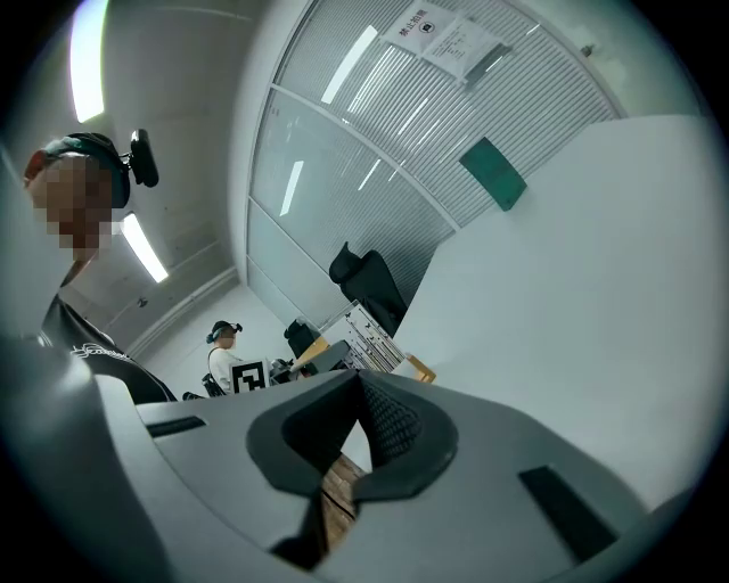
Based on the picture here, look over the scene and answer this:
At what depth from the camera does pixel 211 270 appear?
2.802 meters

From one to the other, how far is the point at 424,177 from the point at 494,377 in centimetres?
90.1

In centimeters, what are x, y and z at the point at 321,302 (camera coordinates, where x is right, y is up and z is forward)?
(-48.2, -19.4, 199.3)

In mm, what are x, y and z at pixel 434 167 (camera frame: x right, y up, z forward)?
(352, 578, 713)

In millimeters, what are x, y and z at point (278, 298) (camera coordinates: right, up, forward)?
(-1372, -213, 2645)

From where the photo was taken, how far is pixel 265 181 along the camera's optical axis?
4.336ft

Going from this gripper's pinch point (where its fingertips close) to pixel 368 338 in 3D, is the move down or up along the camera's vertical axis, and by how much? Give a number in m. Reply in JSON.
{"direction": "down", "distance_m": 0.040}

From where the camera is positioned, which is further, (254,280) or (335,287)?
(254,280)

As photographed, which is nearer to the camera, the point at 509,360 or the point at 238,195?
the point at 509,360

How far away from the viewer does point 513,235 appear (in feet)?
1.208

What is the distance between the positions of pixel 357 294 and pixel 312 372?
37.75 inches

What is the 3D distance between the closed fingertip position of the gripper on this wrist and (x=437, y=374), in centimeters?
23.7

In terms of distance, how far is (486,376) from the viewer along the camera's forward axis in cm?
18.9

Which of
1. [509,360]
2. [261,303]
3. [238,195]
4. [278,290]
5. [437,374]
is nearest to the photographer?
[509,360]

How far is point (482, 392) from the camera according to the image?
0.580ft

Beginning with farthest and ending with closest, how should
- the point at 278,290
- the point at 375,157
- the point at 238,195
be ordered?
the point at 278,290 → the point at 238,195 → the point at 375,157

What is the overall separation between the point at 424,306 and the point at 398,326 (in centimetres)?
40.4

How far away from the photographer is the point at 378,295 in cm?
104.1

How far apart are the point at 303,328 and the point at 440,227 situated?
2.524 m

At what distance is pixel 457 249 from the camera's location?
0.648m

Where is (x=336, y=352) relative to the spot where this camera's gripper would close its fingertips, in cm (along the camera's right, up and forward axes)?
(-3.6, -5.6, 16.4)

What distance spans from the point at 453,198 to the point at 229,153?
215.2cm

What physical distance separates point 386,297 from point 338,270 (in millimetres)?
386

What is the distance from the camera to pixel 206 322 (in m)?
2.564

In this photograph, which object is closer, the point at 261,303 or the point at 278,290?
the point at 278,290

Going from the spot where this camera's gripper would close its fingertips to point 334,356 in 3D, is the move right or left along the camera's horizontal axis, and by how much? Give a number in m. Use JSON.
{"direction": "left", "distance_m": 0.039}

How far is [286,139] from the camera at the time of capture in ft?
3.210
